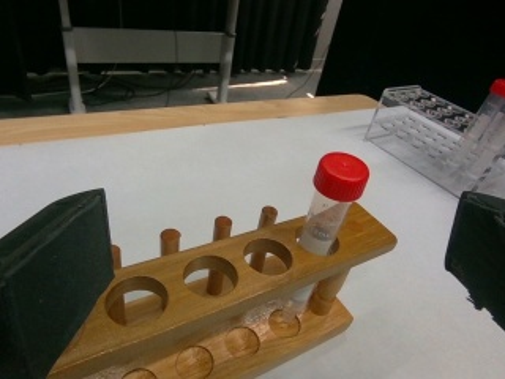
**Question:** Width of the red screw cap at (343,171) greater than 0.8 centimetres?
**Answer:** yes

